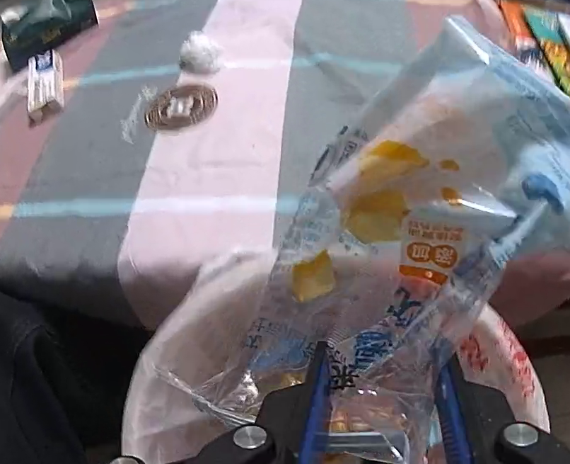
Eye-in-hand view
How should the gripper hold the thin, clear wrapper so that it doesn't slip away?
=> Pinch it firmly between the jaws
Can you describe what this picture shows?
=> A gripper holds a clear printed plastic wrapper over a white-lined bin, beside a table with a striped cloth and a few small items on it.
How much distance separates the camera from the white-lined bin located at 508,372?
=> 0.261 meters
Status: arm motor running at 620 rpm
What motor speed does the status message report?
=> 620 rpm
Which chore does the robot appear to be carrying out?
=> Clearing trash off a table
